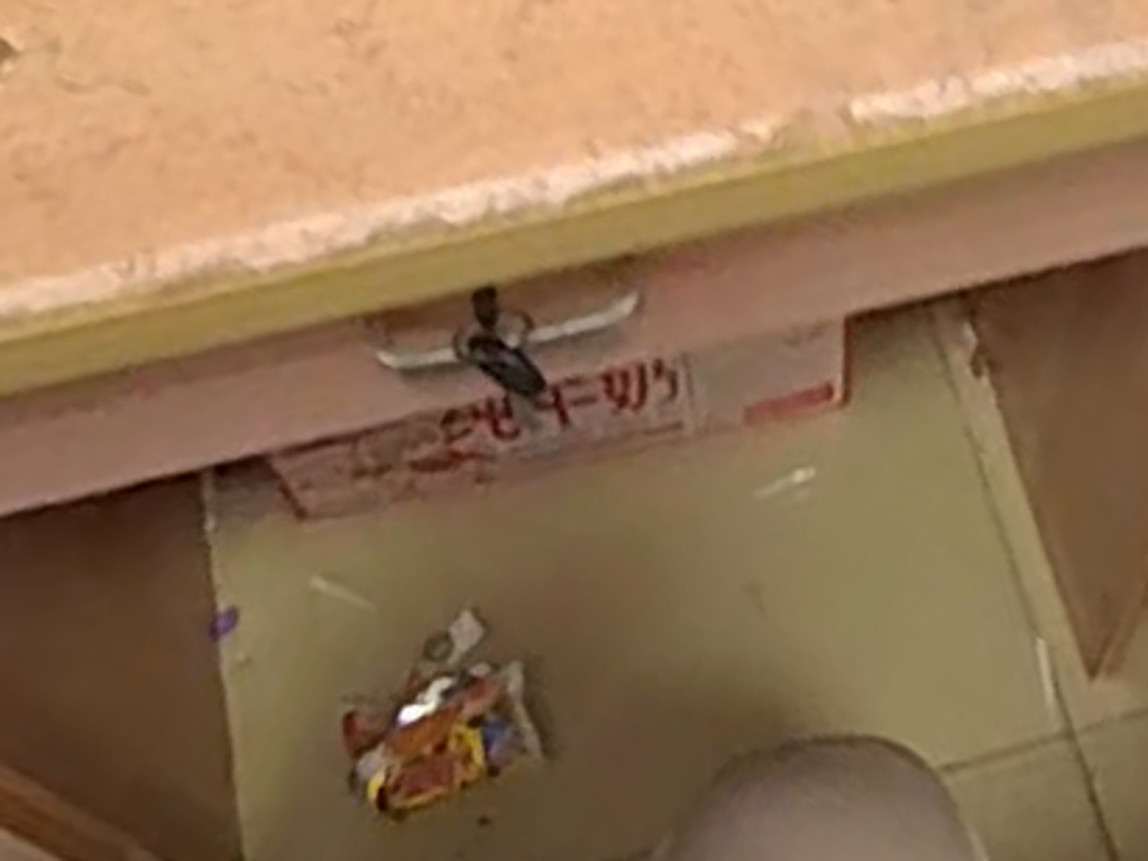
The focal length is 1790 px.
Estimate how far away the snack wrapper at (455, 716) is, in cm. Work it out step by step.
Edges: (363, 806), (525, 663)
Real size ≈ 12.1 cm
Size in the image = sqrt((525 - 363)^2 + (806 - 663)^2) = 216 px
Distance = focal length * real size / size in the image = 1790 * 12.1 / 216 = 100.3 cm
